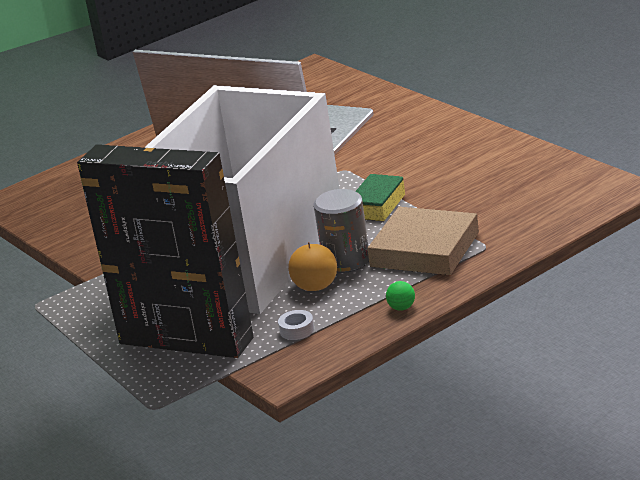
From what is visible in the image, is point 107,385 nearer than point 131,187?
No

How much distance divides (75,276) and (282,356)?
1.498ft

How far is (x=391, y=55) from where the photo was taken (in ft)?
16.26

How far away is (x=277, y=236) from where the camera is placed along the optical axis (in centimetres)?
243.4

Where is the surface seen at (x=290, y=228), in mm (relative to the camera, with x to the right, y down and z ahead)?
(-45, -17, 2470)

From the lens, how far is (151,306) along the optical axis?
232.6 cm

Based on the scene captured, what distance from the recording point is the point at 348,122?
9.589 feet

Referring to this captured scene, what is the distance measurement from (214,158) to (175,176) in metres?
0.06

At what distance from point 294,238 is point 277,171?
0.413 ft

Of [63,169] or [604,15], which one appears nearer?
[63,169]

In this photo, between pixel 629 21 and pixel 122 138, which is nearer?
pixel 122 138

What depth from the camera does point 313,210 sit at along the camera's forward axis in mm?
2535

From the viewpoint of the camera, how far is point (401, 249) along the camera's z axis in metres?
2.45

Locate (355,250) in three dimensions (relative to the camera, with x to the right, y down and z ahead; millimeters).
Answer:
(54, 16, 2462)

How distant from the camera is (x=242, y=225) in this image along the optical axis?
2.34 metres

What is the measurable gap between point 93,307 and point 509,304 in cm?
138.5

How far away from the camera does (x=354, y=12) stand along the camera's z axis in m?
5.31

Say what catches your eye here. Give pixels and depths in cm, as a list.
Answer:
- sponge (380,195): 260.9 cm
